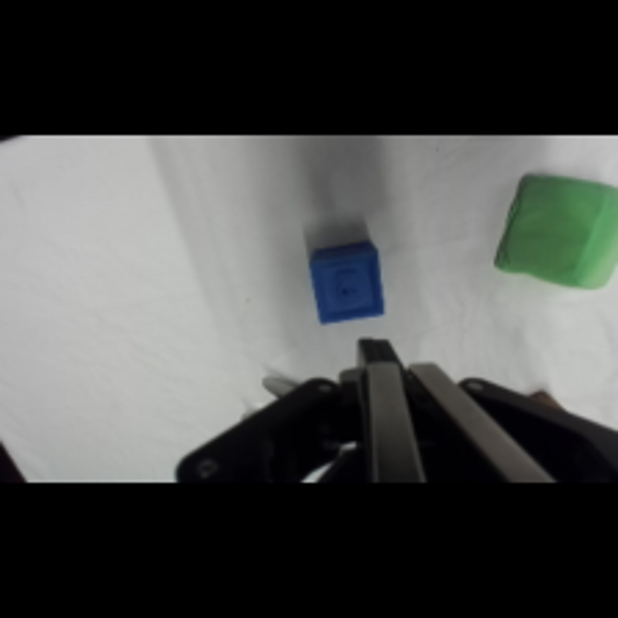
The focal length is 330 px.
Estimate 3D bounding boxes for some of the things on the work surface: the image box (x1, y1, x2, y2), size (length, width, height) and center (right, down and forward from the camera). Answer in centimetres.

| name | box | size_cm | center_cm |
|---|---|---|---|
| blue cube | [312, 243, 383, 323] | [5.8, 5.5, 5.0] | [3.2, -2.6, 29.4] |

